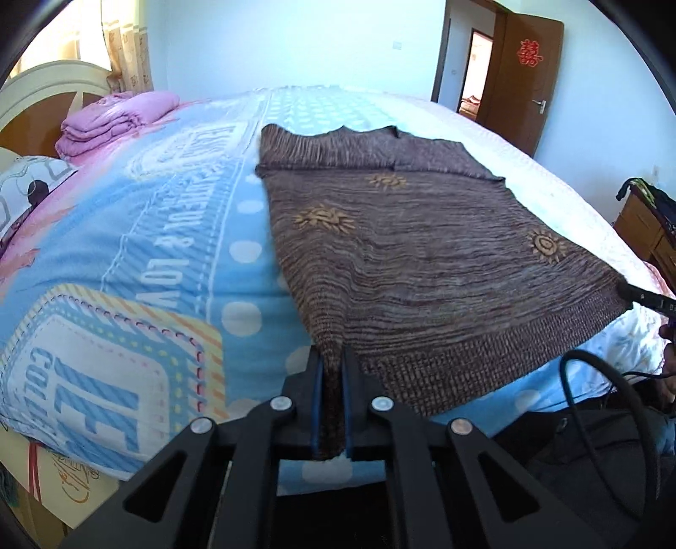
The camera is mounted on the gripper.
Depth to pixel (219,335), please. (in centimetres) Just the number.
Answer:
17.1
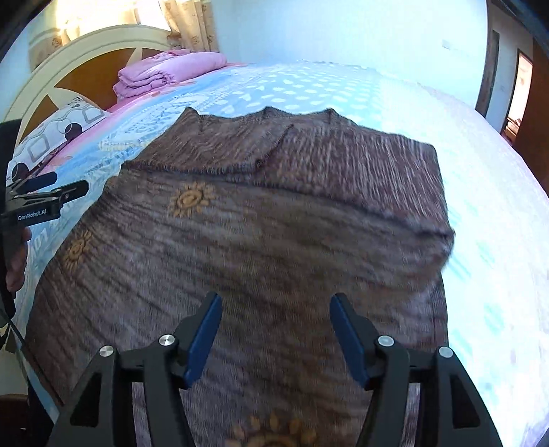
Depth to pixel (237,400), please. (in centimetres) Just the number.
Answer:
9.3
